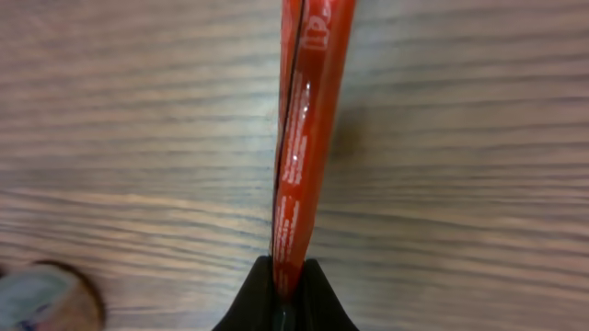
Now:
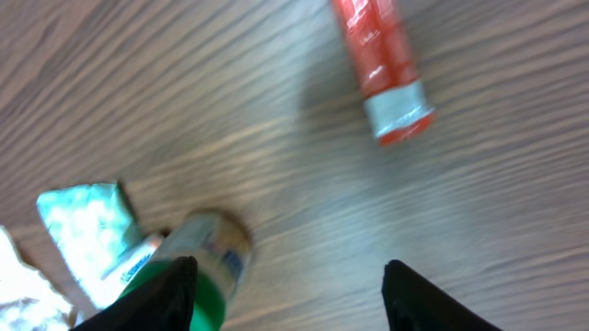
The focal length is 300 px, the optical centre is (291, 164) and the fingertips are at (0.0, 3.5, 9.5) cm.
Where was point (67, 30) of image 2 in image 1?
out of view
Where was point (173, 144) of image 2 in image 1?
[55, 175]
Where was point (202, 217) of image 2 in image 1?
[55, 273]
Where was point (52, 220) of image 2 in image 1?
out of view
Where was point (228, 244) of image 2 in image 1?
[65, 327]
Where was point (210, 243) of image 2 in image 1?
[34, 322]
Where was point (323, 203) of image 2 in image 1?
[209, 314]
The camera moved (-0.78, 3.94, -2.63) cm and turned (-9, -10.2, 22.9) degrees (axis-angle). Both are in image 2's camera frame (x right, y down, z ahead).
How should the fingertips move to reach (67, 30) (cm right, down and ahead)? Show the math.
In image 1: out of view, so can't triangulate
Depth ≈ 20.3 cm
Right of the camera ≈ -15.4 cm
Down from the camera ≈ -9.2 cm
From the fingertips = (right, down, depth) - fingertips = (-15.4, -9.2, 20.3) - (0.0, 3.5, 9.5) = (-15.4, -12.7, 10.8) cm
Would closing now pinch that exact spot? no
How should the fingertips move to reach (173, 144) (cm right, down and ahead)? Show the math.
In image 1: (55, 175)
Lens distortion: small
Without the rotation = (55, 175) rotated by (9, 10.2, -22.9) degrees = (144, 201)
Parallax in y = 201 - 144 = 57 px
Pixels from centre = 201 - 164 = 37 px
Depth = (focal length * move down - pixels from centre * move ahead) / parallax = (300 * 3.94 - 37 * (-2.63)) / 57 = (1182 - (-97.31)) / 57 = 1279.31 / 57 = 22.4 cm
Right of the camera = (x - centre x) * depth / focal length = (173 - 291) * 22.4 / 300 = -8.8 cm
Down from the camera = (y - centre y) * depth / focal length = (144 - 164) * 22.4 / 300 = -1.5 cm
From the fingertips = (right, down, depth) - fingertips = (-8.8, -1.5, 22.4) - (0.0, 3.5, 9.5) = (-8.8, -5.0, 12.9) cm
Would closing now pinch that exact spot? no
